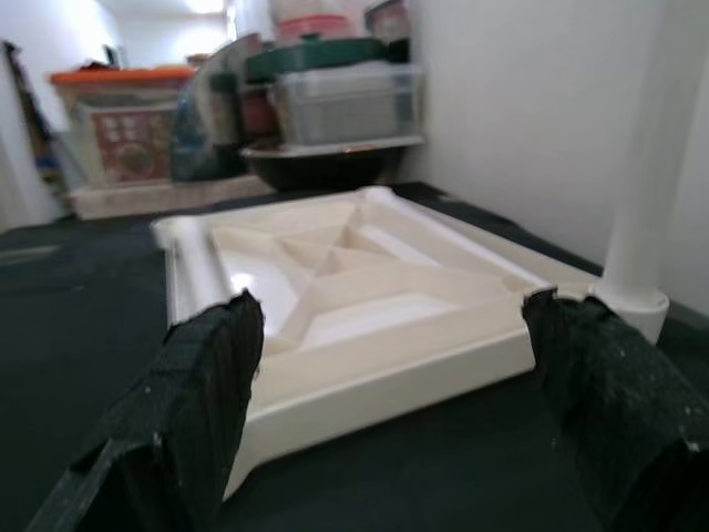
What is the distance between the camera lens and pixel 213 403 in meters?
0.077

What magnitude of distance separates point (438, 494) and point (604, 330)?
0.627 ft

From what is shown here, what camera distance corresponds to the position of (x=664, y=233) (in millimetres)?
317

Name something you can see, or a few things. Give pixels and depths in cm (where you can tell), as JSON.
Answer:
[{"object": "orange lid", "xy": [116, 74]}, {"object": "dark bowl", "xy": [320, 162]}, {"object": "clear plastic box", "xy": [349, 99]}, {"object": "white tabletop", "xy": [366, 278], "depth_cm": 42.5}]

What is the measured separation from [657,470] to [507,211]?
676 millimetres

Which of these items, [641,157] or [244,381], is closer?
[244,381]

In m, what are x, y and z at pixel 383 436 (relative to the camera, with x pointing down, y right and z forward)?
(0.109, 0.017, 0.280)

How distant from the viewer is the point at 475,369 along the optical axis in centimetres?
30.7

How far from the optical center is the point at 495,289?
0.390 metres

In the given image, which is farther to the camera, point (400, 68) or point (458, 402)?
point (400, 68)

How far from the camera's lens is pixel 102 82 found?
106.5cm

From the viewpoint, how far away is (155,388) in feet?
0.223

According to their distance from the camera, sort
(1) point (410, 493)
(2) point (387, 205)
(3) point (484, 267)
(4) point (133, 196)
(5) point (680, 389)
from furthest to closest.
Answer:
(4) point (133, 196)
(2) point (387, 205)
(3) point (484, 267)
(1) point (410, 493)
(5) point (680, 389)

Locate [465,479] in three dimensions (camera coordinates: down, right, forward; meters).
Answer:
(0.119, 0.059, 0.245)

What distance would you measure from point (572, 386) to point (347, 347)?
23.4 cm

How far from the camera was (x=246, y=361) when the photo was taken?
9.8cm

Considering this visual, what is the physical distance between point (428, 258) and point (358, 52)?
1.831 ft

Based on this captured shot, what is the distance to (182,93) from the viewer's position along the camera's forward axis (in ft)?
3.641
